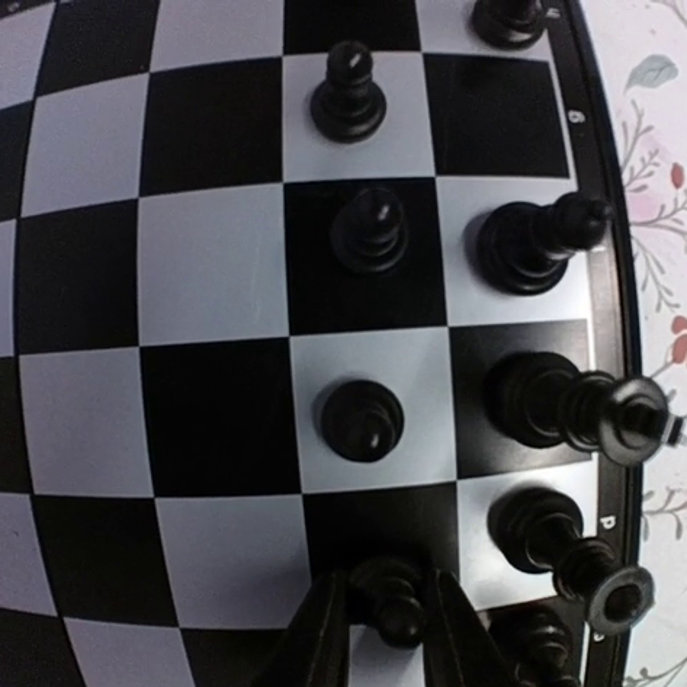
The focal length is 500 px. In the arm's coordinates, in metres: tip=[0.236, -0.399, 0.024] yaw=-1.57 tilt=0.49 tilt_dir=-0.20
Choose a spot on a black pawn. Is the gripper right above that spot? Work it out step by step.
Black pawn: pixel (349, 102)
Where the gripper would land: (386, 592)
Gap right in the picture ≈ -0.008 m
Gap up in the picture ≈ 0.099 m
Picture right, in the arm's axes = (cos(yaw), sin(yaw)) = (cos(-1.57), sin(-1.57)) = (0.001, -1.000)
Picture up, in the arm's axes = (-sin(yaw), cos(yaw)) = (1.000, 0.001)
Move = gap right · picture right + gap up · picture up = -0.008 · (0.001, -1.000) + 0.099 · (1.000, 0.001) = (0.099, 0.008) m
New position = tip + move = (0.236, -0.399) + (0.099, 0.008) = (0.335, -0.391) m
Length of the move = √(0.099² + 0.008²) = 0.099 m
Lined up (within 0.02 m)? 0.099 ≥ 0.02, so no
